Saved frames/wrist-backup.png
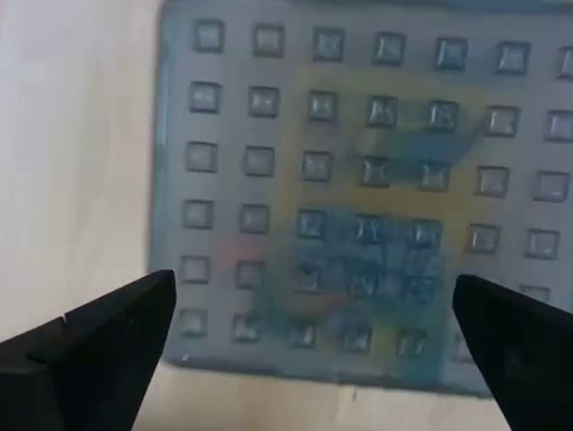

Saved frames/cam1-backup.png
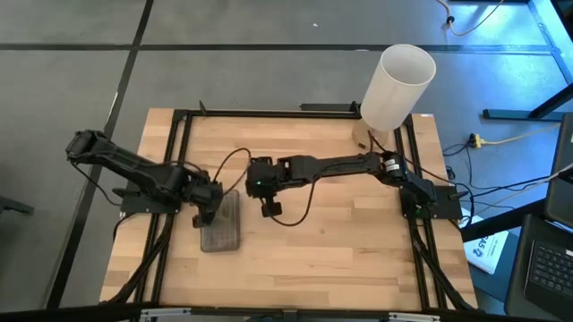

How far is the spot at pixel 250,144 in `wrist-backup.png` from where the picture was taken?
16.2 centimetres
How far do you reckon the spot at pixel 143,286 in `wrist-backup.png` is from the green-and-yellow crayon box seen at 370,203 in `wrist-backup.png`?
10.3 centimetres
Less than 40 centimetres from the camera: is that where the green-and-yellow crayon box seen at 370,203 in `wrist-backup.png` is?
yes
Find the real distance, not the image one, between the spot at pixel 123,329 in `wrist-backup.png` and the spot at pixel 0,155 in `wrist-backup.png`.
15.7 centimetres
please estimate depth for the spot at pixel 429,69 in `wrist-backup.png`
15.5 centimetres
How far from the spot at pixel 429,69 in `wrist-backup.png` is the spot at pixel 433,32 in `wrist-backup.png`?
1.4 centimetres
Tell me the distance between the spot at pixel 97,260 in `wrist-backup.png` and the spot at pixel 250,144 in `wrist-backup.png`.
9.8 centimetres
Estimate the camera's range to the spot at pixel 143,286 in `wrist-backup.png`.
8.9 centimetres
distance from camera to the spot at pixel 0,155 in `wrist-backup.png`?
18.2 centimetres
